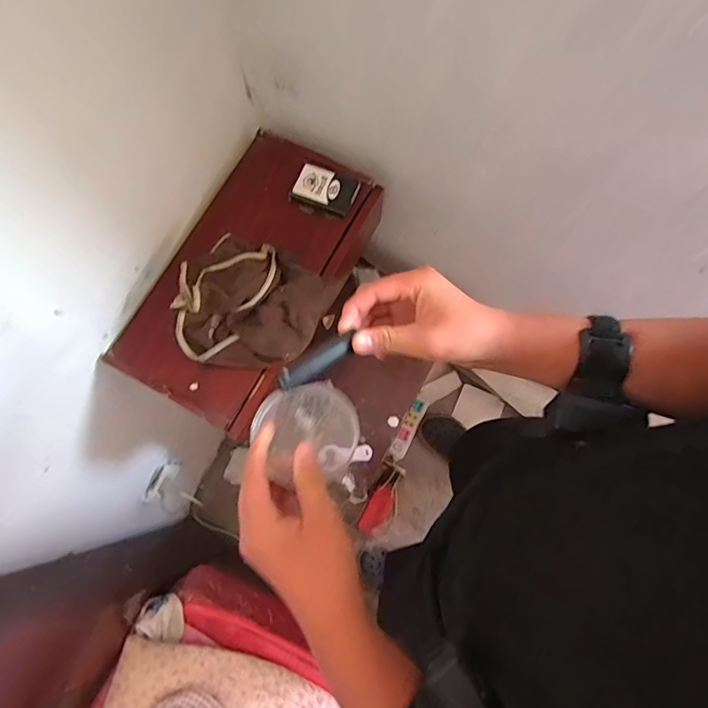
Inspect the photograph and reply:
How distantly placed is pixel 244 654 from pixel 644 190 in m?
0.916

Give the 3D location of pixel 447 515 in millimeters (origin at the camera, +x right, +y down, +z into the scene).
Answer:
(98, 169, 491)

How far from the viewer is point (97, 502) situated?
31.65 inches

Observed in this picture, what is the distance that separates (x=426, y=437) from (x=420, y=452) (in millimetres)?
45

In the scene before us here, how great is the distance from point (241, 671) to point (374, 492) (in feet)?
1.727

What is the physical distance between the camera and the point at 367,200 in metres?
0.699

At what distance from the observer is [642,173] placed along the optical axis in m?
0.533

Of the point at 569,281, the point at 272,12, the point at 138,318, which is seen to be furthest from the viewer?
the point at 569,281

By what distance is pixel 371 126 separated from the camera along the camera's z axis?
65.6 cm

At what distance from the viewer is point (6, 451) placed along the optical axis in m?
0.586

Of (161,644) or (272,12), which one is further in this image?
(161,644)

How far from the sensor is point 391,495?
1228 millimetres

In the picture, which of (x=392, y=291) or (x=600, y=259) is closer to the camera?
(x=392, y=291)

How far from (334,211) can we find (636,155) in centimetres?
37.6

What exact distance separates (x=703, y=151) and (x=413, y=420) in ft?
2.989

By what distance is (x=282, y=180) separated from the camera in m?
0.685

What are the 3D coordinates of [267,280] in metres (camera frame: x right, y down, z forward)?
(-0.112, -0.096, 0.606)

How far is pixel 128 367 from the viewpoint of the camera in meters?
0.631

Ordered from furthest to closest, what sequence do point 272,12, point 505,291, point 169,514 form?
1. point 169,514
2. point 505,291
3. point 272,12

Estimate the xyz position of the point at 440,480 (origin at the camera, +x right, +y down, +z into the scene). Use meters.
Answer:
(0.234, 0.341, 1.271)

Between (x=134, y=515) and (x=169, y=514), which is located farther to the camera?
(x=169, y=514)

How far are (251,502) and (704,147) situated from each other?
54.4cm

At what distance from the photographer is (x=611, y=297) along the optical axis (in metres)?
0.745
